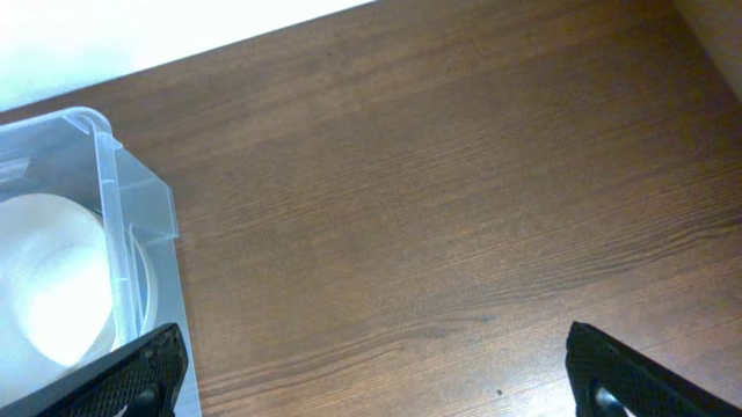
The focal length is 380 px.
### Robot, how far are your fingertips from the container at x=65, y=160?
37.1cm, roughly.

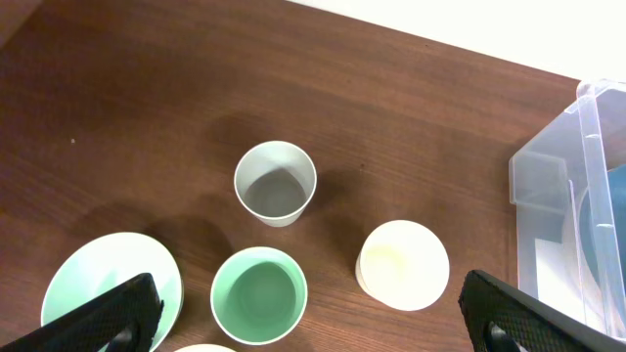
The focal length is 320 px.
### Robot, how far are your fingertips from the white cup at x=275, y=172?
27.2cm, roughly.

